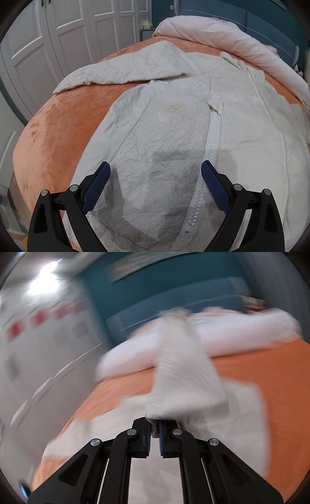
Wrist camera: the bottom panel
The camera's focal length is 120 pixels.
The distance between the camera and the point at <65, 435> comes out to 435 millimeters.
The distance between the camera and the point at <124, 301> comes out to 1423 millimeters.
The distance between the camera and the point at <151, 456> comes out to 244 millimeters.
